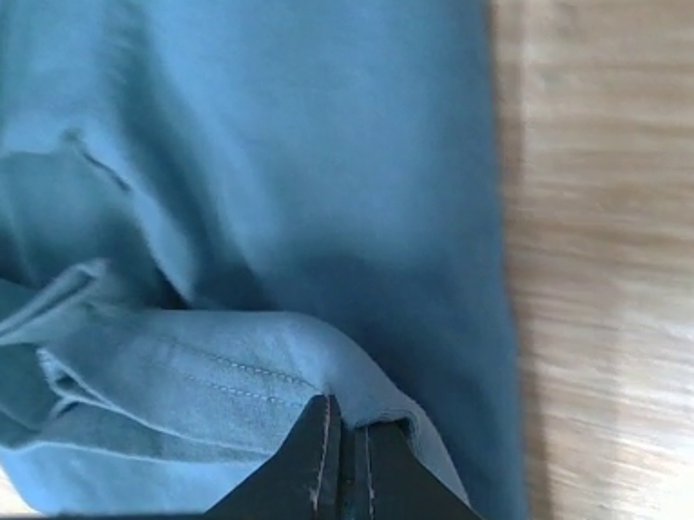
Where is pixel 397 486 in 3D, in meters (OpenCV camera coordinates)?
(0.007, 0.029, 0.089)

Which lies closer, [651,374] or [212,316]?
[651,374]

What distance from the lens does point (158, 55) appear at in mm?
176

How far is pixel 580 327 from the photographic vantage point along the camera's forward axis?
15.9 centimetres

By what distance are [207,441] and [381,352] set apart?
0.048m

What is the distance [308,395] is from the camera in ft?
0.515

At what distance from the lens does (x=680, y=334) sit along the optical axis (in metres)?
0.147

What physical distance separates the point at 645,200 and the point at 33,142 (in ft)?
0.522

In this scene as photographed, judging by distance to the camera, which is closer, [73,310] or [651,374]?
[651,374]

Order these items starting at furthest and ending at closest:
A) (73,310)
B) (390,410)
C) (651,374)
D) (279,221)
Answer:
(73,310)
(279,221)
(651,374)
(390,410)

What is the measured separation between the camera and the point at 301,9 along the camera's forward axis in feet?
0.499

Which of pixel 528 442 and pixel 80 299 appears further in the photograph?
pixel 80 299

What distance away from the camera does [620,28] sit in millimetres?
128

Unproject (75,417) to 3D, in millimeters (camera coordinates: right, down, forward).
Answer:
(-79, 46, 203)

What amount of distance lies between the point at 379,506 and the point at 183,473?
0.128 metres

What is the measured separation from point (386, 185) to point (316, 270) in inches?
1.21

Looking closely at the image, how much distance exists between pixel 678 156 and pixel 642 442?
0.071m

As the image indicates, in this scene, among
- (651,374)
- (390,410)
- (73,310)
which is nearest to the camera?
(390,410)

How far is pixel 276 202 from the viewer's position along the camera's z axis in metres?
0.175

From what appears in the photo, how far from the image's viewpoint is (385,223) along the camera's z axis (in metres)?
0.162

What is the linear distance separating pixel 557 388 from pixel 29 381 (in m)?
0.153

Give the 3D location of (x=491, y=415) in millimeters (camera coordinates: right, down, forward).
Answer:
(36, 39, 173)

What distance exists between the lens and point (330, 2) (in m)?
0.148
